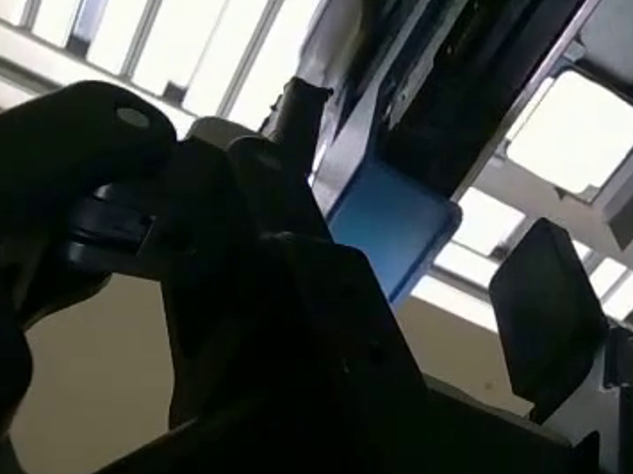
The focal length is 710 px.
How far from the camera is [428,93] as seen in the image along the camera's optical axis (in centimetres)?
11.8

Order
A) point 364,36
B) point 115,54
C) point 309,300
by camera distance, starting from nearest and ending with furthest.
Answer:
point 309,300 < point 364,36 < point 115,54

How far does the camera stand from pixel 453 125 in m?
0.12

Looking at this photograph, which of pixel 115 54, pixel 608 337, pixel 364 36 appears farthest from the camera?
pixel 115 54

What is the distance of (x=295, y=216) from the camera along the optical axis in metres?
0.11

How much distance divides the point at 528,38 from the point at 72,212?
0.07 meters

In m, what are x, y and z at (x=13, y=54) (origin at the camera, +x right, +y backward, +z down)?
(-0.120, -0.293, -0.073)

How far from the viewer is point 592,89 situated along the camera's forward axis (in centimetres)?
25.1

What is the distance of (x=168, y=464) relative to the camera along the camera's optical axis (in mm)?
70

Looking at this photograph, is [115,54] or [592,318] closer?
[592,318]

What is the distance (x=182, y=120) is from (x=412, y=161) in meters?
0.19

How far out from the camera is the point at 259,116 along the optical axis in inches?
11.60

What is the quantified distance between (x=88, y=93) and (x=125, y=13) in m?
0.19

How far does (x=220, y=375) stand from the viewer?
0.308ft

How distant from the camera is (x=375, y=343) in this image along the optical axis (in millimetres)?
84

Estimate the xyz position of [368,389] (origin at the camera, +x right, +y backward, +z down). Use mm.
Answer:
(6, -77, 16)

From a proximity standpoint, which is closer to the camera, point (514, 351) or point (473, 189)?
point (514, 351)

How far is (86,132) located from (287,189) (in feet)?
0.10

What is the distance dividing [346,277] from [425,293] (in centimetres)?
25.0

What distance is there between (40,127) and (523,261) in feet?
0.32

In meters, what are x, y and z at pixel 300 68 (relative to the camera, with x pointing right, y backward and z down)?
(-0.006, -0.274, -0.065)

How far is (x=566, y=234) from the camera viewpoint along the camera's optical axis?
145 millimetres
